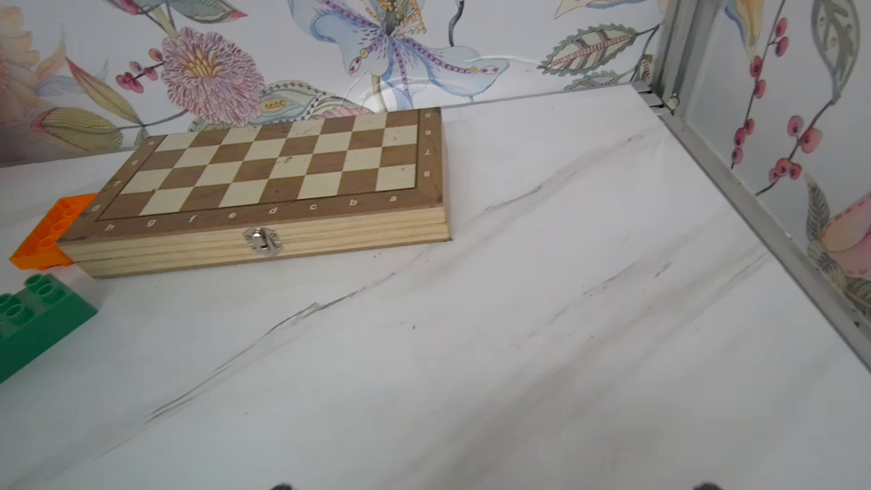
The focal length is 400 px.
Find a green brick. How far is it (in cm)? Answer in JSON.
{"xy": [31, 308], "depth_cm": 22.9}
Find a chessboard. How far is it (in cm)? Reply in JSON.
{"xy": [340, 184], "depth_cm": 26.9}
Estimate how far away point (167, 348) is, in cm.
23.0
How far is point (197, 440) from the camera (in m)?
0.195
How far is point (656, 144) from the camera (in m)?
0.333
